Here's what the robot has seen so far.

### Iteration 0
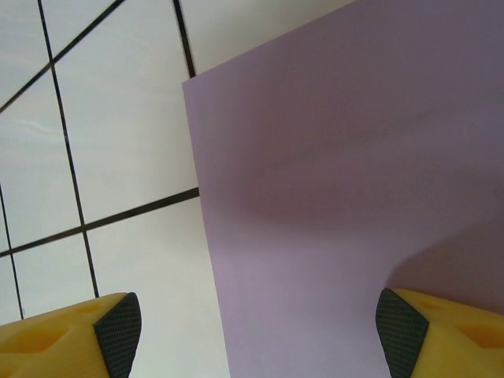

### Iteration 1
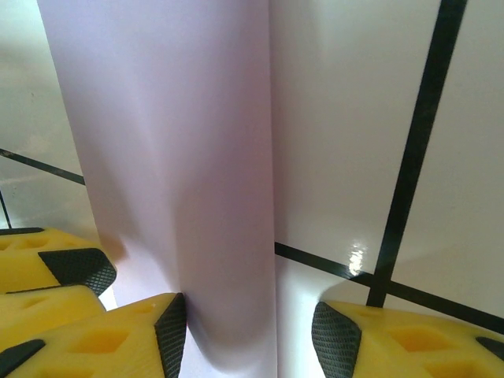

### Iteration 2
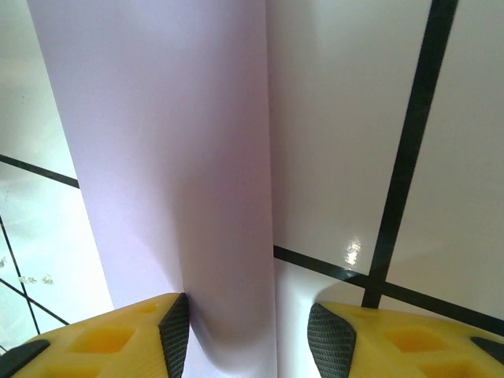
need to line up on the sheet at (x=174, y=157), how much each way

2.2 cm left and 4.5 cm up

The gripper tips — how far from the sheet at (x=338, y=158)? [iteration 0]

5.2 cm

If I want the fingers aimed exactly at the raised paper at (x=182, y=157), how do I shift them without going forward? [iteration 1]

2.0 cm left and 4.5 cm up

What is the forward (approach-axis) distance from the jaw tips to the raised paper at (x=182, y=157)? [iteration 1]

0.6 cm

